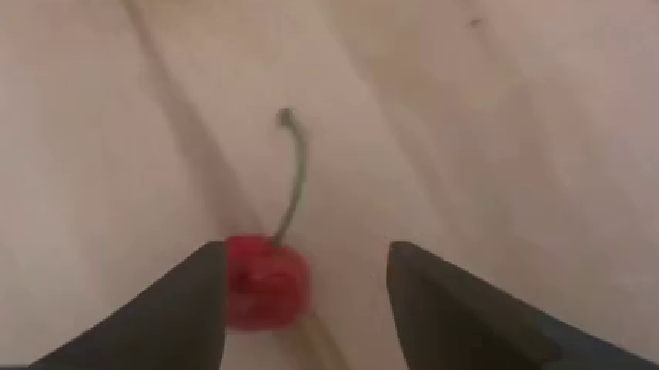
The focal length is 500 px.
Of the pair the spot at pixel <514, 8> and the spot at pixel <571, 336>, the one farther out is the spot at pixel <514, 8>.
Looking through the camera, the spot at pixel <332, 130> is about 0.138 m away.
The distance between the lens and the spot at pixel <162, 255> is 0.134 m.
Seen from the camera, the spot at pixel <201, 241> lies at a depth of 0.135 m.
